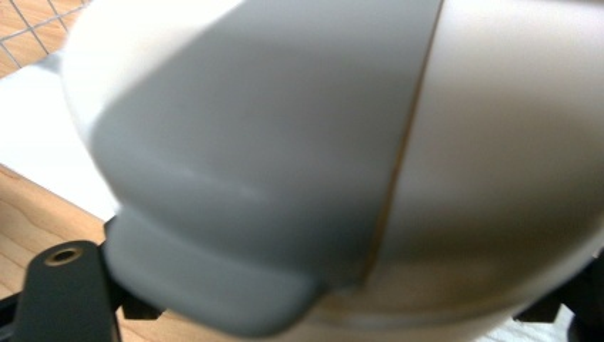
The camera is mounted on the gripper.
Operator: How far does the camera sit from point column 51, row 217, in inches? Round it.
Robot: Somewhere near 7 inches.
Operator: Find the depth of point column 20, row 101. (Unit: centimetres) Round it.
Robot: It's roughly 22 centimetres from the lens.
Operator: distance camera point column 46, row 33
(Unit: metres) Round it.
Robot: It's 0.32 metres away.
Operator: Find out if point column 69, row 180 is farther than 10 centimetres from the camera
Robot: yes
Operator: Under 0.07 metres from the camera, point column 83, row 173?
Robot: no
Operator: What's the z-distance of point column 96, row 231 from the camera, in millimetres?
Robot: Around 171 millimetres.
